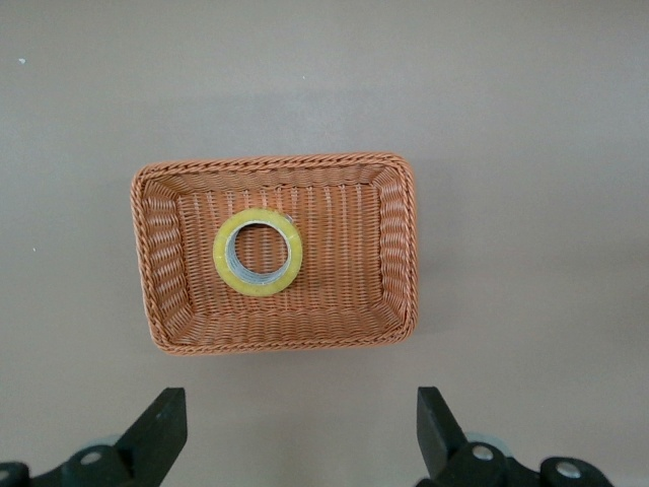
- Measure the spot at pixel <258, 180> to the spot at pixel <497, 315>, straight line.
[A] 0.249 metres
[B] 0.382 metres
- B
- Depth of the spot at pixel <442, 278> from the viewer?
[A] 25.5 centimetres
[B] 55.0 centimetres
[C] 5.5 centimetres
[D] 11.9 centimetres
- B
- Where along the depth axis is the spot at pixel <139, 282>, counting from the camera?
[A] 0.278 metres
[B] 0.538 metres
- B
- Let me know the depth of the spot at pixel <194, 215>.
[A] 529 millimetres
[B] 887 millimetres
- A
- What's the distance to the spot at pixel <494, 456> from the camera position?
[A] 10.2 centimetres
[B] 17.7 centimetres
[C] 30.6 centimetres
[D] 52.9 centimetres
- A
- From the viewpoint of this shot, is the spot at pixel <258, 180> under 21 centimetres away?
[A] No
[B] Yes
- A
